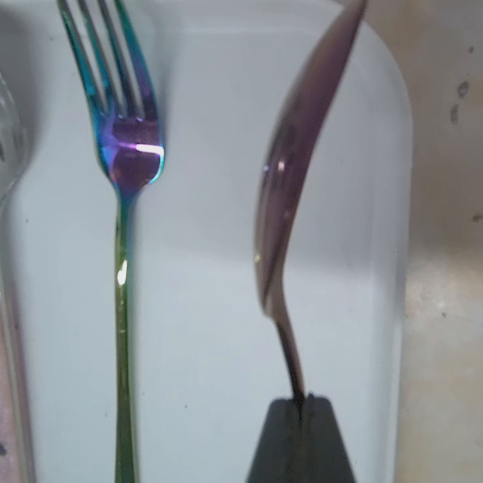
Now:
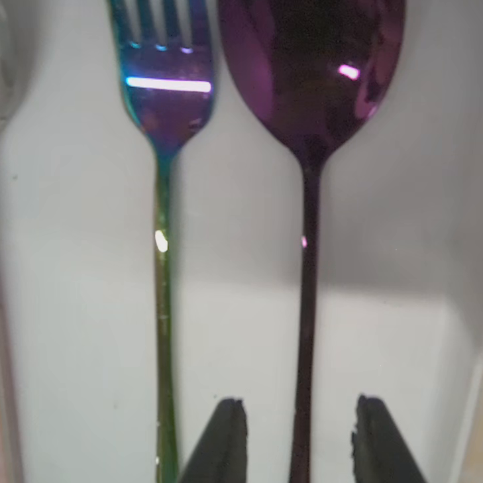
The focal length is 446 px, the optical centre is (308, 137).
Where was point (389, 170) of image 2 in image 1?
[313, 204]
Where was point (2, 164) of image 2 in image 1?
[17, 210]
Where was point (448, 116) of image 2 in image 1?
[356, 158]
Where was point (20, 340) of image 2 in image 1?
[31, 355]
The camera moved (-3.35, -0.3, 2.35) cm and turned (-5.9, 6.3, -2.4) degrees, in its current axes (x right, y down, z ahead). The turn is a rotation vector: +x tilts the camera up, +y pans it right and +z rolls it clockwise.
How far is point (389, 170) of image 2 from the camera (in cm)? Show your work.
In image 1: (313, 204)
Lens distortion: small
Corrected for the turn = (313, 204) rotated by (5.9, -6.3, 2.4) degrees = (262, 157)
Parallax in x = 262 - 389 = -127 px
Pixels from centre = 262 - 308 = -46 px
Depth = (focal length * move right - pixels from centre * move ahead) / parallax = (446 * (-3.35) - (-46) * 2.35) / (-127) = (-1494.1 - (-108.1)) / (-127) = -1386 / (-127) = 10.9 cm
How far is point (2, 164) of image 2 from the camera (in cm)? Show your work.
In image 1: (17, 210)
Lens distortion: small, but non-square pixels can throw off triangulation
Depth ≈ 10.8 cm
